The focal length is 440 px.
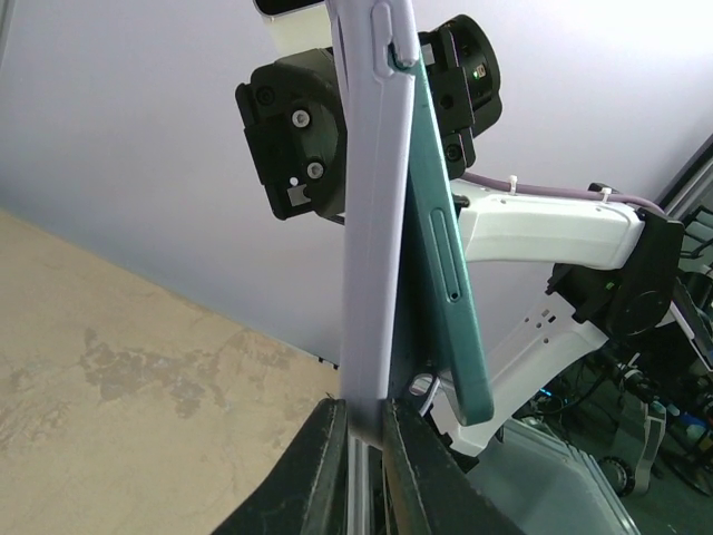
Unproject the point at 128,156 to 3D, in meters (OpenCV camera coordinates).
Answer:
(-0.361, -0.176, 0.679)

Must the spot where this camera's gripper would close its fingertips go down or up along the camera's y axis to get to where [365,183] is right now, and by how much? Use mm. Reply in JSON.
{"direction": "up", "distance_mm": 50}

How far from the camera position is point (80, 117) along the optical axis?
2.153 feet

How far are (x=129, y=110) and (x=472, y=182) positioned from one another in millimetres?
555

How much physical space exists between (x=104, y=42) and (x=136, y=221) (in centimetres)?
26.5

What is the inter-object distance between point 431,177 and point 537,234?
285mm

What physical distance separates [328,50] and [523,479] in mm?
801

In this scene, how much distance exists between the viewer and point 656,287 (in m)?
0.382

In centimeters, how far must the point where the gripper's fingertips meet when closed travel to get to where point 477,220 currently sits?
24.9

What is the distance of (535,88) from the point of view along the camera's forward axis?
634 millimetres

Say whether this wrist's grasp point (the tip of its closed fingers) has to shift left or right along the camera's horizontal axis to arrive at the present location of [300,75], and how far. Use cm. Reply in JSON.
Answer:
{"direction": "left", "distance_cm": 2.2}

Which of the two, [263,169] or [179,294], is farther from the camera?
[179,294]

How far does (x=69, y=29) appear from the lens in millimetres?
610

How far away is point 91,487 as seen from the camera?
1.282 ft

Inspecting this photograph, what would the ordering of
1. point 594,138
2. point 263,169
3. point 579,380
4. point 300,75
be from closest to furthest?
point 300,75, point 263,169, point 594,138, point 579,380

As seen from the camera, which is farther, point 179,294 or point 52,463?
point 179,294

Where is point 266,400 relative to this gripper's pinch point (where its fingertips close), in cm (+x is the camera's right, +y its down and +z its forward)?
(-12.7, 14.8, 50.3)

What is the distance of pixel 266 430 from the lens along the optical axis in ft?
1.820

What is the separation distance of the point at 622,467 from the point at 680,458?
2433 millimetres

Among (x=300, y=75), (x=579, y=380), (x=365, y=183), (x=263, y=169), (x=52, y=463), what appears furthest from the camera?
(x=579, y=380)

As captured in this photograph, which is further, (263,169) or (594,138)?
(594,138)

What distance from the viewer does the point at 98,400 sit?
466mm

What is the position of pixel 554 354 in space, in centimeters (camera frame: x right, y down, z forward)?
(19.3, 8.5, 42.6)

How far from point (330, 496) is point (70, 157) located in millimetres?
790

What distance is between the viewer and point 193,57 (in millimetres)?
625

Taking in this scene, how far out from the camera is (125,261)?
749 mm

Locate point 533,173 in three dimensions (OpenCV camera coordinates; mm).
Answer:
(276, -150, 683)
